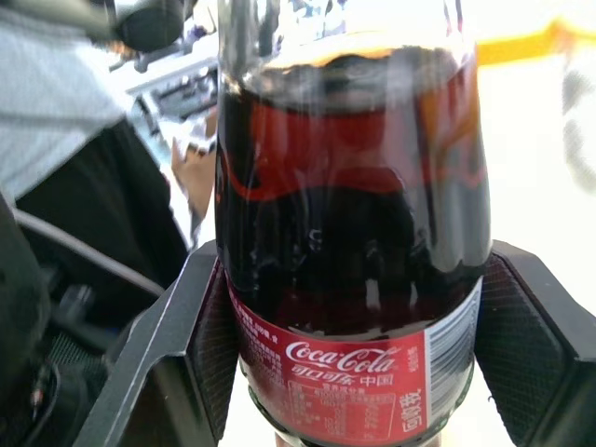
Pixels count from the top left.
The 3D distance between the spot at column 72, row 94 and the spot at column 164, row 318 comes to 68.6 centimetres.
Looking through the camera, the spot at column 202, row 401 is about 6.3 centimetres away.
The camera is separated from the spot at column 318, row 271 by 5.5 centimetres.
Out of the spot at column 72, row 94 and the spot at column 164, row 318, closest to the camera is the spot at column 164, row 318.
